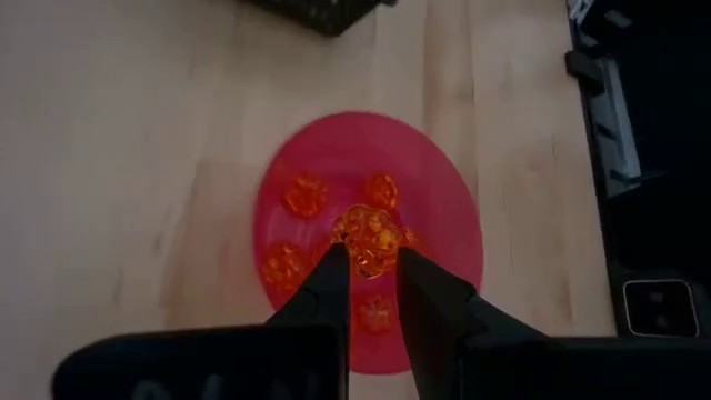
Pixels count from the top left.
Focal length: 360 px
Prompt: What's the distance from my viewpoint to point [191, 233]? Roughly is fine. Reply in plain English.
Response: About 7 inches.

Prompt: Need depth of point [633, 95] from the camera. Roughly is fine. Reply in plain English.
Response: Its depth is about 15 inches.

Prompt: Estimate how far point [191, 233] lies from point [43, 313] in the physical scene. Roughly is fine. Reply in plain English.
Response: About 2 inches apart.

Prompt: I need to know which of point [159, 147] and point [43, 313] is farther from the camera. Reply in plain English.
Response: Point [159, 147] is the more distant one.

Prompt: i need the depth for point [231, 121]
Roughly is fine. Reply in plain English.
Response: 7 inches or so.

